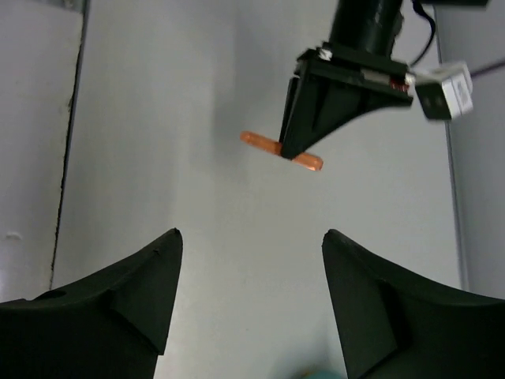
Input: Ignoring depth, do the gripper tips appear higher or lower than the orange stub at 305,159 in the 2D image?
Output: In the 2D image, the gripper tips appear lower than the orange stub at 305,159.
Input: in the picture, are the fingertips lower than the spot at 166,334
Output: No.
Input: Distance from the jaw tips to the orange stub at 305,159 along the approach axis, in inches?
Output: Something like 5.2 inches.
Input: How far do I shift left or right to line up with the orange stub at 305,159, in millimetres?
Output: 48 millimetres right or so.
